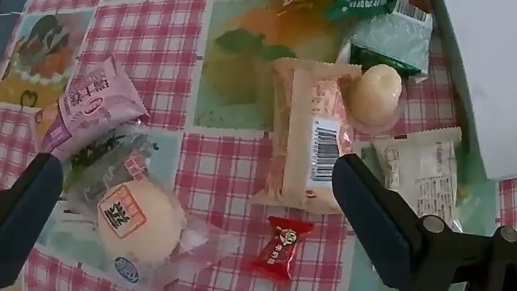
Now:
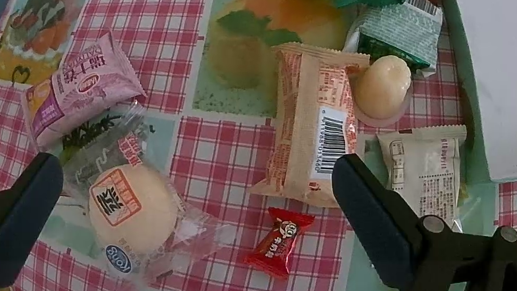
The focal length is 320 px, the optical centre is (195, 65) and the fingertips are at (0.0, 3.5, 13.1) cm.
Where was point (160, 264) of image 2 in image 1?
[167, 273]
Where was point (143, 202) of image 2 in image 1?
[148, 215]
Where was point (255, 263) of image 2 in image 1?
[258, 270]
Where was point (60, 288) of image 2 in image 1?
out of view
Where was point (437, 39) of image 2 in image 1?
[427, 44]
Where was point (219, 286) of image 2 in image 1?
out of view
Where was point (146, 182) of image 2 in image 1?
[151, 196]
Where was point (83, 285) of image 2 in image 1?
out of view
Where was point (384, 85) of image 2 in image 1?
[375, 93]
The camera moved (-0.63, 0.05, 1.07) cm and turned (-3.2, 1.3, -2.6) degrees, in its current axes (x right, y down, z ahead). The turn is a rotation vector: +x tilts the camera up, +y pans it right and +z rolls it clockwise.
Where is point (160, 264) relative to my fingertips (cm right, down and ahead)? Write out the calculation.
In image 1: (167, 273)
Lens distortion: too large to triangulate
Estimated depth ≈ 17.7 cm
Right of the camera ≈ -2.3 cm
Down from the camera ≈ 12.8 cm
From the fingertips = (right, down, depth) − fingertips = (-2.3, 12.8, 17.7) − (0.0, 3.5, 13.1) = (-2.3, 9.3, 4.6) cm
Would the fingertips close on that exact spot? no
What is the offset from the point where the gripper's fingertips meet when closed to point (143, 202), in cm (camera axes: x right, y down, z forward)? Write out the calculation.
In image 1: (148, 215)
Lens distortion: too large to triangulate
Estimated depth ≈ 16.5 cm
Right of the camera ≈ -2.9 cm
Down from the camera ≈ 7.6 cm
From the fingertips = (right, down, depth) − fingertips = (-2.9, 7.6, 16.5) − (0.0, 3.5, 13.1) = (-2.9, 4.1, 3.4) cm
Would the fingertips close on that exact spot? no
